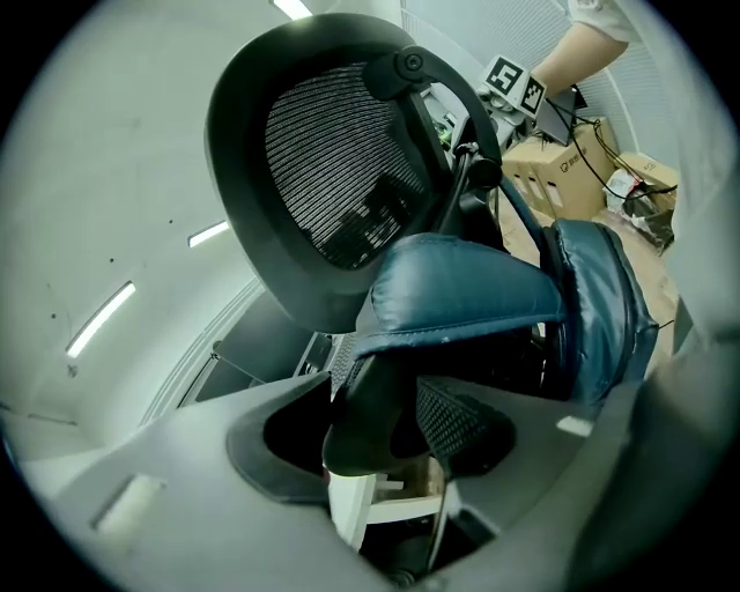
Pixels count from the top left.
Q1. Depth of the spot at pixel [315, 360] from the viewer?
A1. 74 cm

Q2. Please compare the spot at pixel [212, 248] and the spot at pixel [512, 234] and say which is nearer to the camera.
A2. The spot at pixel [512, 234]

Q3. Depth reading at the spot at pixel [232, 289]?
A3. 290 cm

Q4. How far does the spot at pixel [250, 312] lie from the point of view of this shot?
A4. 61 cm

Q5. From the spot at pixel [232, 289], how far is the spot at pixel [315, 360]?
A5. 330 cm

